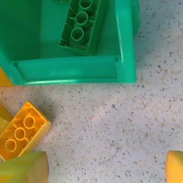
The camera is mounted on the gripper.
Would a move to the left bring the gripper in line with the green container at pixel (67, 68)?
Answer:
yes
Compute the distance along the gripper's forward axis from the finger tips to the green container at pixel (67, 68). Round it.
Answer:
about 4 in
